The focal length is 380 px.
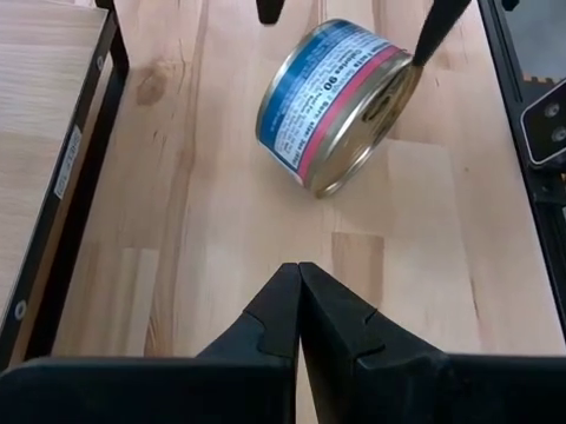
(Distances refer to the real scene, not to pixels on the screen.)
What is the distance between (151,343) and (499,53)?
32.4 cm

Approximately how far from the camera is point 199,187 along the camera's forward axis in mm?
219

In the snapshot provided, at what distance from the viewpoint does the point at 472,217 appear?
0.793 feet

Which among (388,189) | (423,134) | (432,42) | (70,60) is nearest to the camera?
(432,42)

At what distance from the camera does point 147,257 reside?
19.8 centimetres

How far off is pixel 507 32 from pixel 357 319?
1.119ft

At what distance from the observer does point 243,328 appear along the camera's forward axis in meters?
0.066

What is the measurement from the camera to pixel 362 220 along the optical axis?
0.228m

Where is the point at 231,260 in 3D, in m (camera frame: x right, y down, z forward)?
(-0.028, 0.026, 0.205)

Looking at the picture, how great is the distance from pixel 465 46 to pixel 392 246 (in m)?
0.188

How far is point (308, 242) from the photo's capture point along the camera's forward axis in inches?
8.54

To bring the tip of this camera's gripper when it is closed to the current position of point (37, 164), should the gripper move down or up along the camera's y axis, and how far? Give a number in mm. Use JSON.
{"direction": "up", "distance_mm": 41}

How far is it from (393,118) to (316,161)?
7.7 cm

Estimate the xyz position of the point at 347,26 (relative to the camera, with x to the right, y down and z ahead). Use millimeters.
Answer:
(30, -86, 178)

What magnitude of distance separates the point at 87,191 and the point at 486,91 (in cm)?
28.2

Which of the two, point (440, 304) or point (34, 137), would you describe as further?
point (440, 304)

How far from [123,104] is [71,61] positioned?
48 mm

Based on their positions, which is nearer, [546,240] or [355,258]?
[355,258]

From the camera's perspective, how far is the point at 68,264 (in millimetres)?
190

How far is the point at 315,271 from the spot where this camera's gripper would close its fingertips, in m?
0.013

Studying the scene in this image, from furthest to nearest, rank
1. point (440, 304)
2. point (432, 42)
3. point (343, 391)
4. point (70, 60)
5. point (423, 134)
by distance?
point (423, 134), point (440, 304), point (70, 60), point (432, 42), point (343, 391)

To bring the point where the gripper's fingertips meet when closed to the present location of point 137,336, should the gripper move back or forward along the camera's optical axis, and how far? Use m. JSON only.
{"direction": "forward", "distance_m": 0.073}

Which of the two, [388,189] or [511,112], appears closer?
[388,189]

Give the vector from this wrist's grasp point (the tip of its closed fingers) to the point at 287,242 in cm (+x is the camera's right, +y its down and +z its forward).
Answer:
(-0.3, -0.3, 10.5)

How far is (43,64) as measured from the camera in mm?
183

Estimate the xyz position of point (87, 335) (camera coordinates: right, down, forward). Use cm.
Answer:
(-9.4, 5.9, 17.9)

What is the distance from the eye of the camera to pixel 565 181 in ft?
0.820
